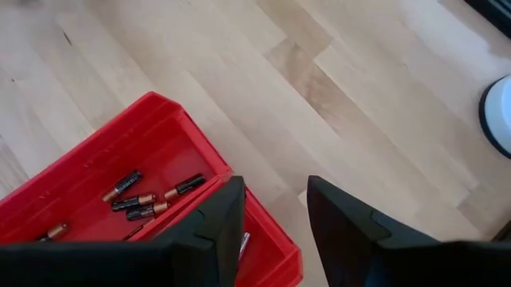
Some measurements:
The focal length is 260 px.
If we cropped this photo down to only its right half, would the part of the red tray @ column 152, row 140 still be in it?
No
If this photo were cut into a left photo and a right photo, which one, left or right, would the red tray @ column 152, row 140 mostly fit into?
Left
